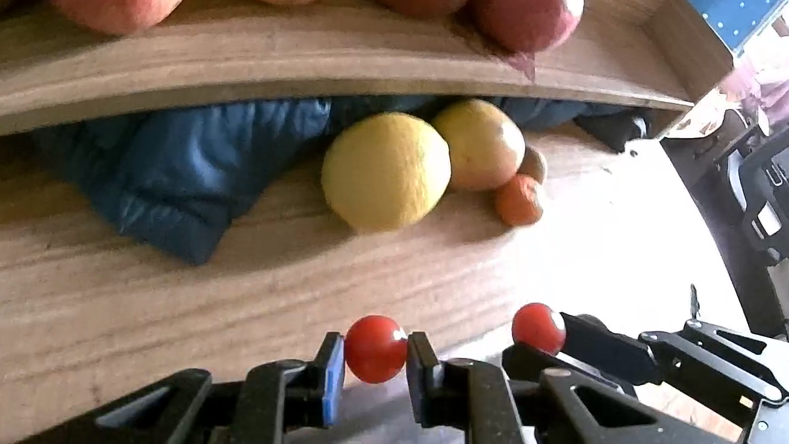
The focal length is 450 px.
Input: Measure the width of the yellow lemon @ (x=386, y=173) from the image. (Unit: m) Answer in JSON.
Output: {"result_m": 0.058}
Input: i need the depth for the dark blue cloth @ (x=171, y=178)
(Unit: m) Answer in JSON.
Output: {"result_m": 0.167}
